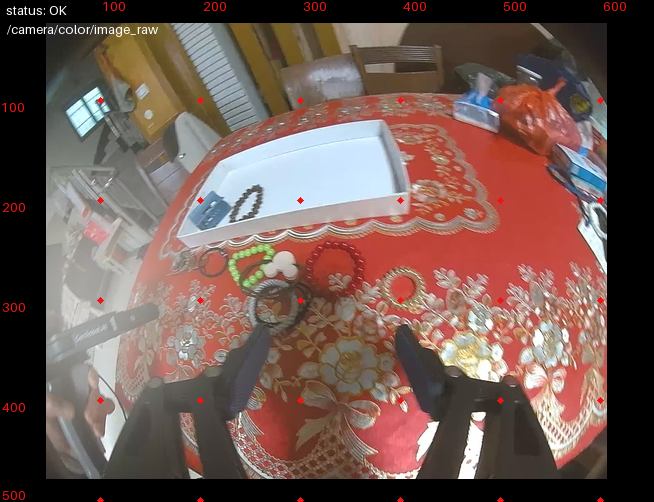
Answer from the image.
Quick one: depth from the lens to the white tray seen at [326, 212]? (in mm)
Around 232mm.

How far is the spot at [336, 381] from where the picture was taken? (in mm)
Around 165mm.

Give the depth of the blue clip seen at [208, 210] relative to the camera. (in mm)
Around 308mm.

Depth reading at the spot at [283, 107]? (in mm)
Around 861mm.

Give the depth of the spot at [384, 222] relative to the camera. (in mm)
Around 230mm.

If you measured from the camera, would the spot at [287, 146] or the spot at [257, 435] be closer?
The spot at [257, 435].

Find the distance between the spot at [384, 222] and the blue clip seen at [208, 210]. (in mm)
Around 274mm.

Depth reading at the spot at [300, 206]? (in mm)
Around 272mm.

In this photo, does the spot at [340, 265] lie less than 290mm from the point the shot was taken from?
Yes.

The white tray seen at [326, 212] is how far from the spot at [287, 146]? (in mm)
Around 221mm.

